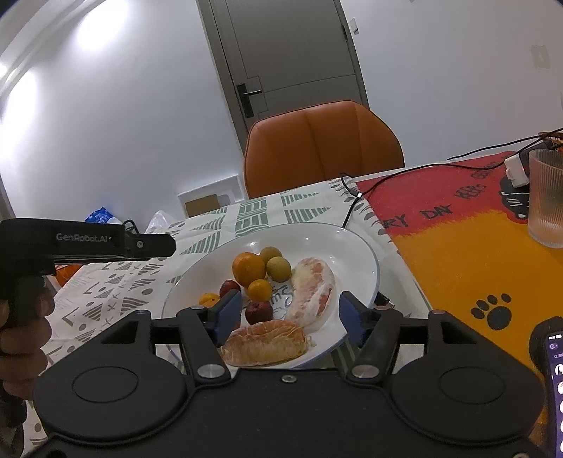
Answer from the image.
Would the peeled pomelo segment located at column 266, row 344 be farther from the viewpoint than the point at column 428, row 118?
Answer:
no
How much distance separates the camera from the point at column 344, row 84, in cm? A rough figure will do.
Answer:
151
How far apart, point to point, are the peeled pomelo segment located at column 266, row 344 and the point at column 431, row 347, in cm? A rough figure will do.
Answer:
15
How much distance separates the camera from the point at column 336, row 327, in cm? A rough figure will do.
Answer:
19
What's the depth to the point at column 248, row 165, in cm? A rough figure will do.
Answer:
72
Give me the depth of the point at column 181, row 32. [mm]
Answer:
1272
